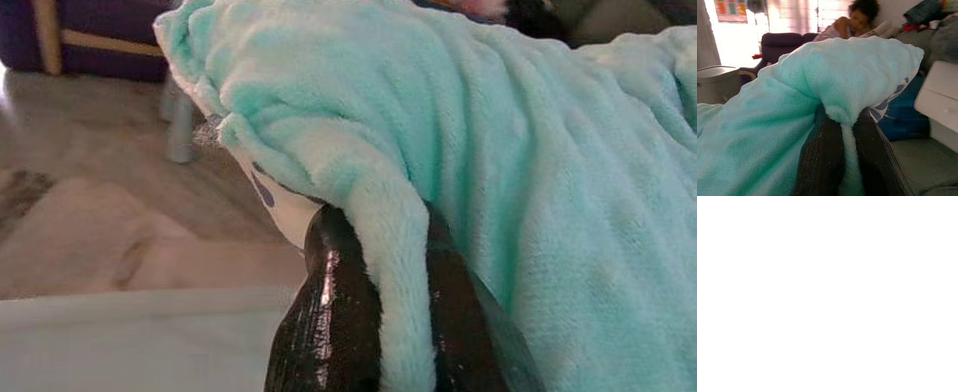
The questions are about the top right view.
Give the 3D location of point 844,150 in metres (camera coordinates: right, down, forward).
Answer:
(0.007, 0.019, 0.060)

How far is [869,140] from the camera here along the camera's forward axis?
0.199ft

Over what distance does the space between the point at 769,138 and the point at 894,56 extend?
0.308 ft

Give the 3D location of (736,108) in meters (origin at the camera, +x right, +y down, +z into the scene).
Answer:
(-0.053, 0.006, 0.097)

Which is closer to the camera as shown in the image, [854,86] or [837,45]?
[854,86]

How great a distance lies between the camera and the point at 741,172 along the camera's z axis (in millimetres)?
71

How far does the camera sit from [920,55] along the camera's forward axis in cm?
13.8

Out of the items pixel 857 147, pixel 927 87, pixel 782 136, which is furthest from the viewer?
pixel 927 87

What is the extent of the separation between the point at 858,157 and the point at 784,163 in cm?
3.7

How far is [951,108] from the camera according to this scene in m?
0.513

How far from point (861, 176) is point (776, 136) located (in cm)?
4.6

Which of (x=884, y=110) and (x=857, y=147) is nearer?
(x=857, y=147)

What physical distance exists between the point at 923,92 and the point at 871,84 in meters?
0.638

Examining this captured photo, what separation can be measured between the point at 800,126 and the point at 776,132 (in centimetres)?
1.3

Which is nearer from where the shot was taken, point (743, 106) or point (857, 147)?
point (857, 147)

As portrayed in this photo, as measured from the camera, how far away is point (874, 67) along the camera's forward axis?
8.7 centimetres

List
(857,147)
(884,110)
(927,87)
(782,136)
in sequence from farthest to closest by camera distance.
(927,87) > (884,110) > (782,136) > (857,147)

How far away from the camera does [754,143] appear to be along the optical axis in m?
0.080

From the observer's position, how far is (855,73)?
76 millimetres

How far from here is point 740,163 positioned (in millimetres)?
73

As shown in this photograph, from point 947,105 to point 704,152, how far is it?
63.3 centimetres

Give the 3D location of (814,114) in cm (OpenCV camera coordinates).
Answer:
(-0.7, 0.9, 9.4)

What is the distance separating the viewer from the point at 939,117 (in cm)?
54.0
